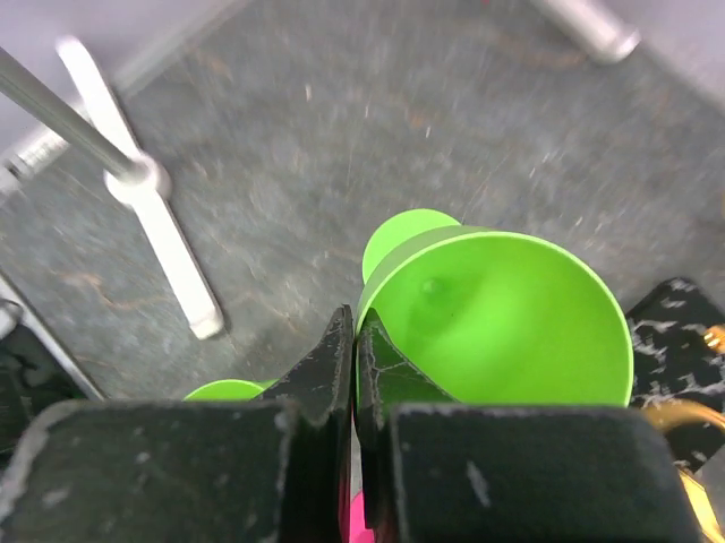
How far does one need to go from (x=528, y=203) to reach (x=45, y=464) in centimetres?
49.7

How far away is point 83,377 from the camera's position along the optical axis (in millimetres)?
440

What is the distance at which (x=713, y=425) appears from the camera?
0.412 m

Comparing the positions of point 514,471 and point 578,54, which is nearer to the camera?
point 514,471

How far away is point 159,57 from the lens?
1.696 feet

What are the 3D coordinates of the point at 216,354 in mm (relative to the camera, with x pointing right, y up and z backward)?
(-146, -82, -445)

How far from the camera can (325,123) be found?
0.496 m

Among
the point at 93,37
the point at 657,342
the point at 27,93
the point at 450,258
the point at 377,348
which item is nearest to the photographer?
the point at 377,348

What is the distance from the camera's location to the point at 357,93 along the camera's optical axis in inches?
19.84

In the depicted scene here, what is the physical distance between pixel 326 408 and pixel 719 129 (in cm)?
61.7

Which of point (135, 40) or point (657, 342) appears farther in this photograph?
point (135, 40)

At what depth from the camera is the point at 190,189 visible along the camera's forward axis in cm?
48.1

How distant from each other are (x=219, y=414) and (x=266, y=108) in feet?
1.693

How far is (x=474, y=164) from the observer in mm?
486

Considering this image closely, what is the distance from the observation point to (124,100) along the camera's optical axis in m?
0.503

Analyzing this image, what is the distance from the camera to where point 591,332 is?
0.139 metres

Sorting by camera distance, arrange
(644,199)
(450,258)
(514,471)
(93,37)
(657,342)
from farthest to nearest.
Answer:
(93,37)
(644,199)
(657,342)
(450,258)
(514,471)

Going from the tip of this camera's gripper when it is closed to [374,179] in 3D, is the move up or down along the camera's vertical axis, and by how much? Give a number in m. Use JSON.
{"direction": "up", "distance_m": 0.119}

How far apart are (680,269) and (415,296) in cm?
41.0

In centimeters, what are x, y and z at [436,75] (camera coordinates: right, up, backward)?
(8.6, 22.9, -50.8)

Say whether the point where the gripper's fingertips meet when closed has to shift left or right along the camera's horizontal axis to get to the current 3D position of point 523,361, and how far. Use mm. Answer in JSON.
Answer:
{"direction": "right", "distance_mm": 63}

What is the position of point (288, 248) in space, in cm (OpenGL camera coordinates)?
(-7.8, 2.6, -46.7)

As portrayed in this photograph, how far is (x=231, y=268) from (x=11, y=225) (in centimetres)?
24.7

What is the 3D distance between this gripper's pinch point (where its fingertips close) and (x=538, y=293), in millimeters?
68

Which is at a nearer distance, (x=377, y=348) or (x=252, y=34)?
(x=377, y=348)

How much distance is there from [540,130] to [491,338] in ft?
1.289

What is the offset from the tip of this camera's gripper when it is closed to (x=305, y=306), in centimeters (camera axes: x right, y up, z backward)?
(-5.7, -1.7, -30.5)
